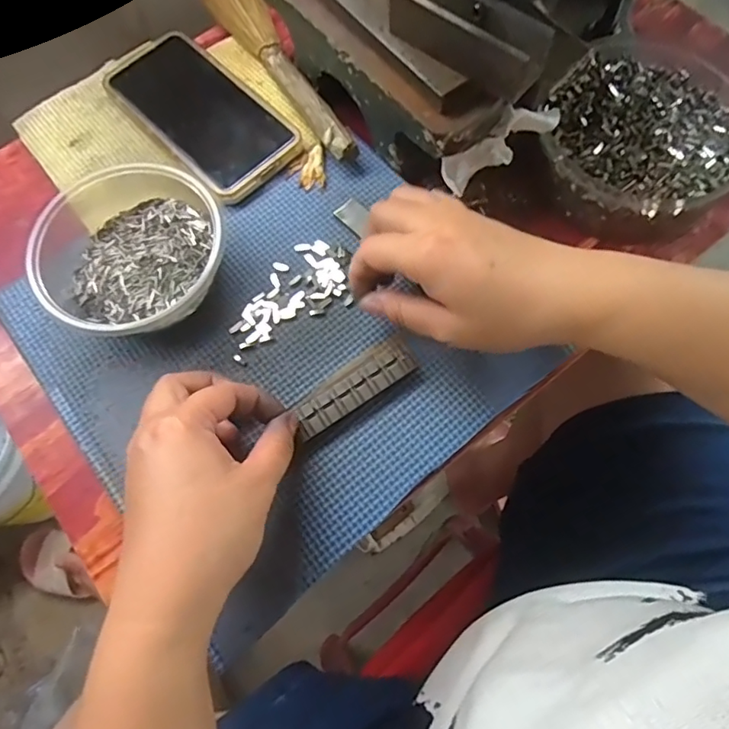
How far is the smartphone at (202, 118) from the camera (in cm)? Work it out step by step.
Edges: (137, 49), (271, 178)
Real size parallel to the image plane ≈ 13.8 cm
Apparent size = √((271 - 137)² + (178 - 49)²) = 186 px
Focal length ≈ 530 px
Distance from the camera = focal length × real size / apparent size = 530 × 13.8 / 186 = 39.3 cm
